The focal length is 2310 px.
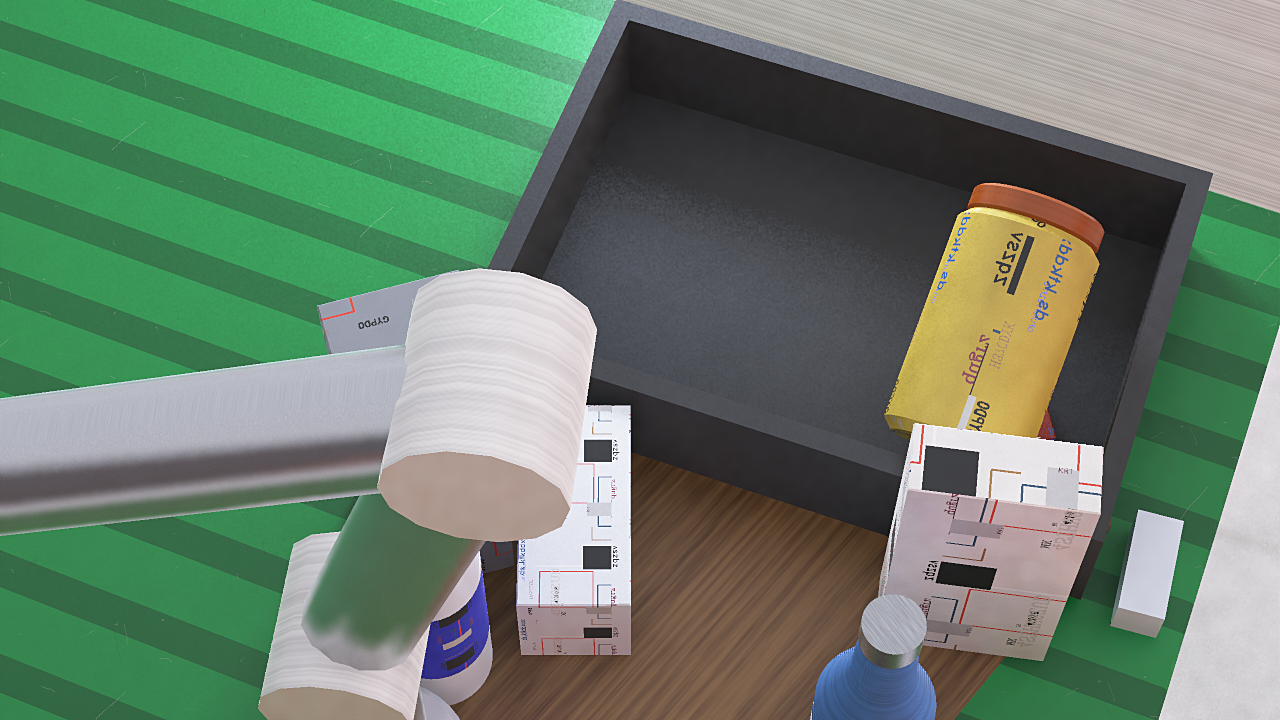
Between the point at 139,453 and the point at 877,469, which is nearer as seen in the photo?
the point at 139,453

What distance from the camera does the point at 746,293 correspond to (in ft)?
4.653

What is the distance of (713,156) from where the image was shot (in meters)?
1.470

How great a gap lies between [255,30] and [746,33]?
1.397ft

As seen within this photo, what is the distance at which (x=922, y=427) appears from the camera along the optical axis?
1163mm

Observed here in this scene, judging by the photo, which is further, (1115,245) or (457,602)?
(1115,245)

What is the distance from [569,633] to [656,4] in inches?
26.68

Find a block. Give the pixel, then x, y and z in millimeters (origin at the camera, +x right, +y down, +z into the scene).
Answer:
[1147,573], at (285, 120, 1299)

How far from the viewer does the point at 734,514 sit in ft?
4.413

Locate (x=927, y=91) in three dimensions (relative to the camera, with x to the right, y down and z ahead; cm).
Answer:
(17.5, -16.3, 140.7)

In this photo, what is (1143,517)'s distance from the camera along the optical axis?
1317 mm

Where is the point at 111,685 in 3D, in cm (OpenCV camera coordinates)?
(-29.5, 18.2, 129.0)

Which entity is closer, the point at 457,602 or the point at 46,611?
the point at 457,602

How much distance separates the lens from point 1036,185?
4.680 ft

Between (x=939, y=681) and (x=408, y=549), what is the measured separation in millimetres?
455

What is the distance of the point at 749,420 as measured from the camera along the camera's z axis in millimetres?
1291

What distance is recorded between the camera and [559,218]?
1.419 metres

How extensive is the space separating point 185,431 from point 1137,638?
0.633 meters
